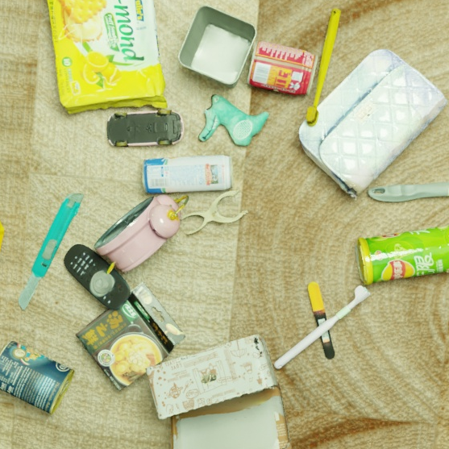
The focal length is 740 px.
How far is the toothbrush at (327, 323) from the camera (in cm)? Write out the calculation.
Opposite edges: (275, 368), (366, 288)
Actual size across the line of sight ≈ 18.5 cm
Size in pixels = √((366 - 275)² + (368 - 288)²) = 121 px
Distance = focal length · actual size / size in pixels = 740 · 18.5 / 121 = 113.1 cm
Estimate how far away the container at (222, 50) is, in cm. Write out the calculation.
Opposite edges: (187, 34), (247, 60)
Actual size across the line of sight ≈ 9.5 cm
Size in pixels = √((247 - 187)² + (60 - 34)²) = 65 px
Distance = focal length · actual size / size in pixels = 740 · 9.5 / 65 = 108.2 cm
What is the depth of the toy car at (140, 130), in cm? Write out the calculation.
Opposite edges: (106, 129), (183, 126)
Actual size across the line of sight ≈ 11.6 cm
Size in pixels = √((183 - 106)² + (129 - 126)²) = 77 px
Distance = focal length · actual size / size in pixels = 740 · 11.6 / 77 = 111.5 cm
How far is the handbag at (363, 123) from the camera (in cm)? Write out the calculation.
Opposite edges: (417, 70), (320, 169)
Actual size across the line of sight ≈ 20.1 cm
Size in pixels = √((417 - 320)² + (169 - 70)²) = 139 px
Distance = focal length · actual size / size in pixels = 740 · 20.1 / 139 = 107.0 cm
